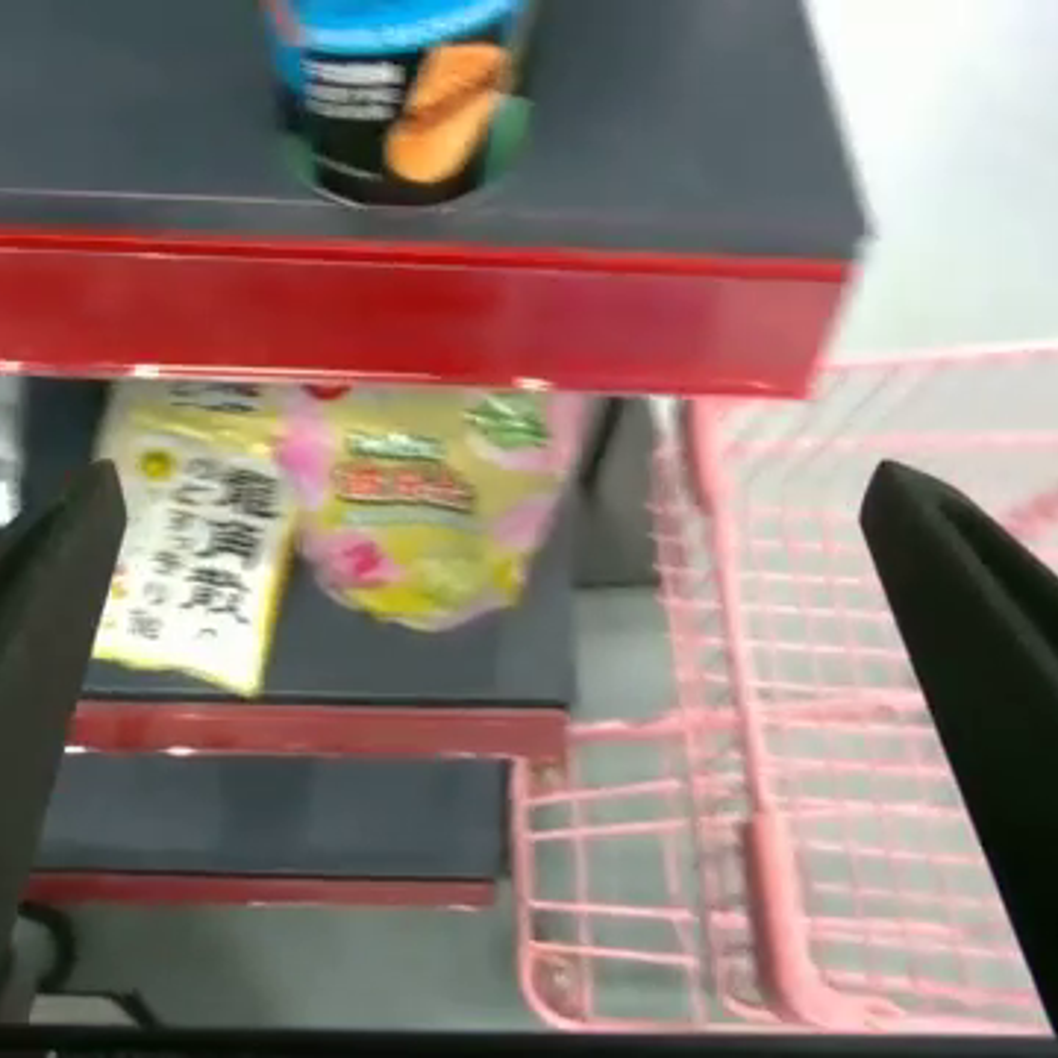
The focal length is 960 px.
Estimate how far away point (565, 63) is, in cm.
26.3
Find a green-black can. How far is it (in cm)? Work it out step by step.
Location: (395, 83)
Opposite edges: (280, 102), (524, 102)
Size in pixels = 524 - 280 = 244 px
True size ≈ 5.6 cm
Distance from the camera = focal length × true size / size in pixels = 960 × 5.6 / 244 = 22.0 cm
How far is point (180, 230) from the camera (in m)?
0.233
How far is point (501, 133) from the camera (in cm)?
22.2
